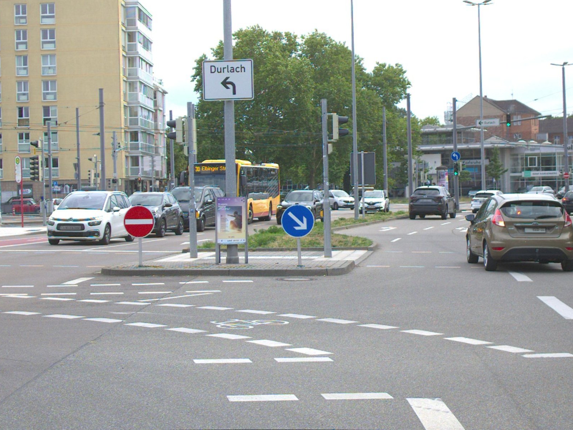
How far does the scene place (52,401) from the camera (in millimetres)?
8782

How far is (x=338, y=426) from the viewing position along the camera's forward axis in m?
7.97

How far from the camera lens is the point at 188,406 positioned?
8.66 m

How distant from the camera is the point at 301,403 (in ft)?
28.9

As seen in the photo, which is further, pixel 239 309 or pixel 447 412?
pixel 239 309

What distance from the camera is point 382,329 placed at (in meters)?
13.5

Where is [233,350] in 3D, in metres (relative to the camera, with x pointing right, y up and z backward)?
(-0.50, -1.27, -11.56)

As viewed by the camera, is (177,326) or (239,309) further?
(239,309)

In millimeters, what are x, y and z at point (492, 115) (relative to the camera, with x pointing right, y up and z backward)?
(13131, 6281, -78332)

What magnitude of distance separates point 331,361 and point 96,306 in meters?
6.01

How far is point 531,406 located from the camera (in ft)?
28.8

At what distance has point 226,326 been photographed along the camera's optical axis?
44.6 ft

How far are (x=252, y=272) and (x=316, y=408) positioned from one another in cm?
1311

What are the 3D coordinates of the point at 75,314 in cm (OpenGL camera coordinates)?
(-258, -121, -1493)

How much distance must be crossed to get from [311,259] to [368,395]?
56.2ft

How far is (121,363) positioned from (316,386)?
2.11 metres

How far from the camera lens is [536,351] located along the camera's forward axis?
11.7m

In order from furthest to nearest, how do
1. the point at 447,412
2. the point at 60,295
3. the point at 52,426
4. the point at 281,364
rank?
the point at 60,295 > the point at 281,364 > the point at 447,412 > the point at 52,426

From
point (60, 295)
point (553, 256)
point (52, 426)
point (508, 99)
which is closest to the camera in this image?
point (52, 426)

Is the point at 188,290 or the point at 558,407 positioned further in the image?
the point at 188,290

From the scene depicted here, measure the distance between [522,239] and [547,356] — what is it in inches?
425

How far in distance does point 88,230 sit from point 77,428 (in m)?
28.9

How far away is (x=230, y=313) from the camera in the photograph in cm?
1502
